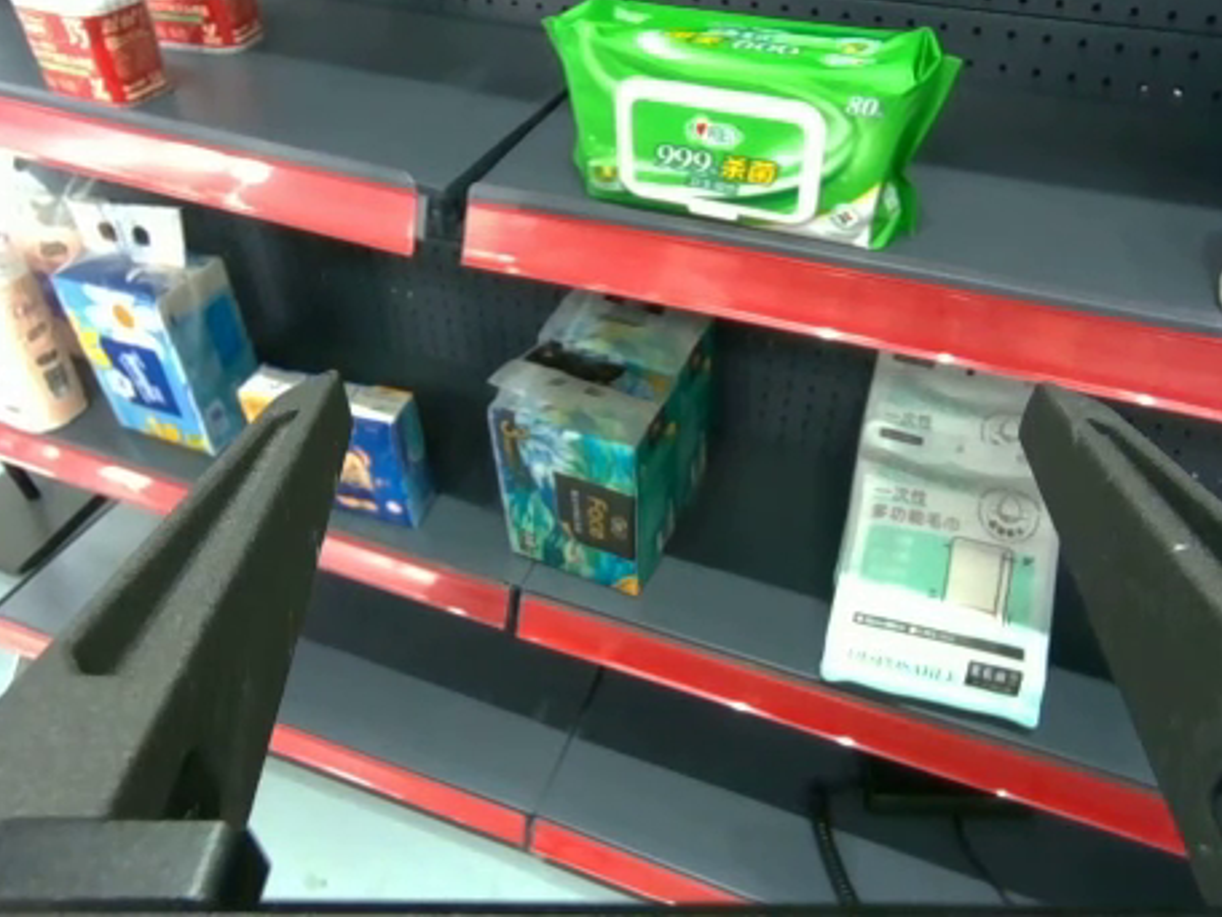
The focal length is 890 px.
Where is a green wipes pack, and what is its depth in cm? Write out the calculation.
Location: (749, 113)
Edges: (569, 105), (921, 140)
Size in pixels = √((921 - 569)² + (140 - 105)²) = 354 px
Physical size ≈ 18.9 cm
Depth = focal length · physical size / size in pixels = 890 · 18.9 / 354 = 47.5 cm
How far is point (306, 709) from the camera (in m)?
1.061
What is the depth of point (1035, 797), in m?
0.689
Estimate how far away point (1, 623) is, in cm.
113.4
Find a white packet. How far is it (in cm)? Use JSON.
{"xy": [949, 542], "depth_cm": 73.4}
